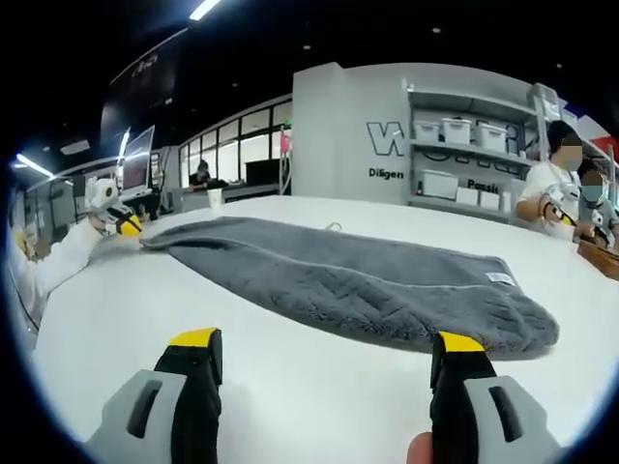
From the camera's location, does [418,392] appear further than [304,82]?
No

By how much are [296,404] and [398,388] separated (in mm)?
69

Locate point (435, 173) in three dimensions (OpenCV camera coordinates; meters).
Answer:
(1.181, -0.701, 1.801)

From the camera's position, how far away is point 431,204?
2.156m

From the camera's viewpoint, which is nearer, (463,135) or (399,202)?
(463,135)

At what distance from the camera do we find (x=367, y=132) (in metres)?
2.381

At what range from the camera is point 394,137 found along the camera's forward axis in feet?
7.362

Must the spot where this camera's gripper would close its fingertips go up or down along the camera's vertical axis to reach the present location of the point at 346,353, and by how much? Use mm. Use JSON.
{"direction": "down", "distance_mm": 33}

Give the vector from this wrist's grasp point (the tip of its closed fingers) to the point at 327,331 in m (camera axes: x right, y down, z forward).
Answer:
(-0.006, 0.023, 0.040)

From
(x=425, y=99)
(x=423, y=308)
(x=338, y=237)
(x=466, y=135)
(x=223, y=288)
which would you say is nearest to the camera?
(x=423, y=308)

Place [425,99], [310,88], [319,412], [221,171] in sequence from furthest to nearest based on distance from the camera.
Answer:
[221,171]
[310,88]
[425,99]
[319,412]

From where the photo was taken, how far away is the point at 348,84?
2.240m

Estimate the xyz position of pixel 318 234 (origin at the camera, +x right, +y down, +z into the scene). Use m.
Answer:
(-0.005, -0.014, 0.408)

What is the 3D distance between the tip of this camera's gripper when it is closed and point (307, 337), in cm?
4.8

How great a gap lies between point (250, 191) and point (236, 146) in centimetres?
256.9

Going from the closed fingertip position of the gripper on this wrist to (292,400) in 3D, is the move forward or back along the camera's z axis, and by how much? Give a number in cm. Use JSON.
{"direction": "back", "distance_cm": 2.7}

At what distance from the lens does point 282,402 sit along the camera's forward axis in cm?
9.9

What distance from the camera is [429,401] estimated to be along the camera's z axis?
0.090 m

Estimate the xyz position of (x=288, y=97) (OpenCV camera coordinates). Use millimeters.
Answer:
(-626, -2766, 3184)

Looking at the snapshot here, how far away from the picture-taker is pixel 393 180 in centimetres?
241.8

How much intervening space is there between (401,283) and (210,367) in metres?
0.215

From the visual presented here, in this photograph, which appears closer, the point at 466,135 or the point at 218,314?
the point at 218,314

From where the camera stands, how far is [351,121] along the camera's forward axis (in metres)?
2.411

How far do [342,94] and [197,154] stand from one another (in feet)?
16.730

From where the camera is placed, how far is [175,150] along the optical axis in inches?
208.12

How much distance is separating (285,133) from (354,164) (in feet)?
3.921

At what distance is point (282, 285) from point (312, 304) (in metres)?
0.046
